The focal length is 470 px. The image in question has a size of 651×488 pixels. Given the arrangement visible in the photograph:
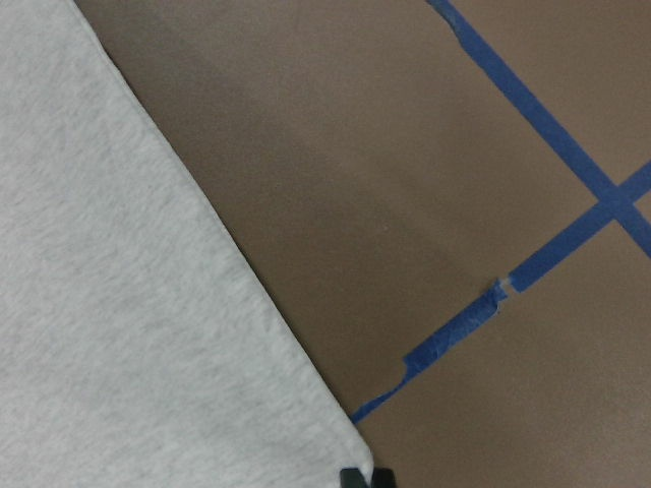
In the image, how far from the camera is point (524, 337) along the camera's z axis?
0.21 metres

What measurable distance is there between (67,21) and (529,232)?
252 millimetres

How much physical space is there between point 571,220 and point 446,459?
4.73 inches

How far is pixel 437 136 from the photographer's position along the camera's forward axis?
0.22 m

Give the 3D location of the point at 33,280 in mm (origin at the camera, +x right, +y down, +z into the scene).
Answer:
(-145, 19, 233)

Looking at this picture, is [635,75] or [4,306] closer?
[635,75]

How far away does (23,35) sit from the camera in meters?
0.24

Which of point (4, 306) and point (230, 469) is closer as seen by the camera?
point (230, 469)

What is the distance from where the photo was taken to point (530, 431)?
0.21 m

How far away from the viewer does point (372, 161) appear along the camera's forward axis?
8.74 inches

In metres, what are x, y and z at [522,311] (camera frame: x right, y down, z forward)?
(0.087, 0.031, 0.210)

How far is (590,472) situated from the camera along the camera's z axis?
202 mm

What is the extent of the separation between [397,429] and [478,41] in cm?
18.4

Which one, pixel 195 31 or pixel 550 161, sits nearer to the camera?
pixel 550 161

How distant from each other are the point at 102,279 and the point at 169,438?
3.25 inches

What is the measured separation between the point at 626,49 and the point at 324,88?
0.14m

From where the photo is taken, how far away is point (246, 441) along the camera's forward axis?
0.21 metres

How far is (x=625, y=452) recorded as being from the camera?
201 mm

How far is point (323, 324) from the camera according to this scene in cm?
21.8

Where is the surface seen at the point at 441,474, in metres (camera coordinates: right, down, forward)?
(0.051, 0.103, 0.208)

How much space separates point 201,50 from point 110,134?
0.205ft
